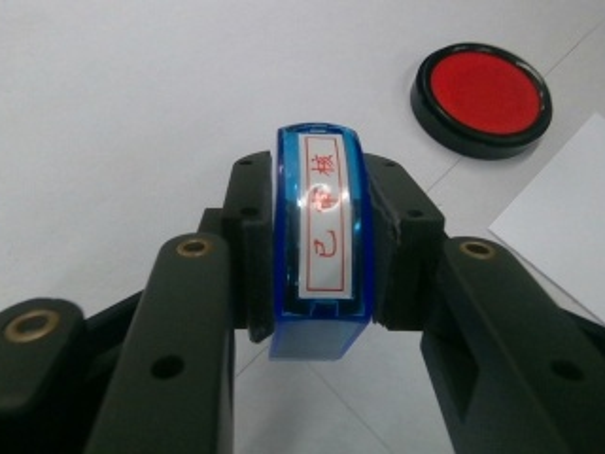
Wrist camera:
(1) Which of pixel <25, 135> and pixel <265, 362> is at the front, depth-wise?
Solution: pixel <265, 362>
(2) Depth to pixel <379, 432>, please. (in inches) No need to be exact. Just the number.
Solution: 6
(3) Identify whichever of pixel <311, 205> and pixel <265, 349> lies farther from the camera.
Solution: pixel <265, 349>
